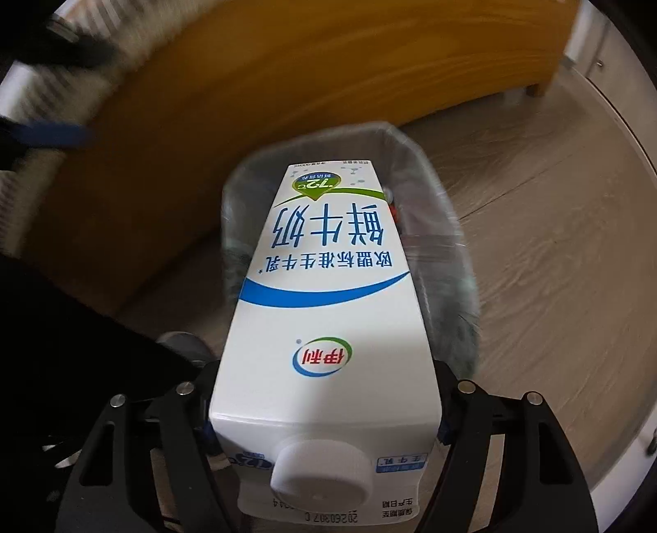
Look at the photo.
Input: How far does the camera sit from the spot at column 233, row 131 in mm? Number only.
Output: 233
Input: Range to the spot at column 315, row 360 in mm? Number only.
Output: 73
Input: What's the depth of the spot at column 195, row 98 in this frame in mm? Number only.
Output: 169
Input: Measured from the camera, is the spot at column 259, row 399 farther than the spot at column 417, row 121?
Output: no
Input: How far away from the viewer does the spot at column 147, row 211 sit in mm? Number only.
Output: 267
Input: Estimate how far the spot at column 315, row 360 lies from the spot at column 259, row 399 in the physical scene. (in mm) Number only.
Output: 21
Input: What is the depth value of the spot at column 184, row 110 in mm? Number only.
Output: 174
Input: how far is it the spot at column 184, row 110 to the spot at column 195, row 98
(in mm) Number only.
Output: 16
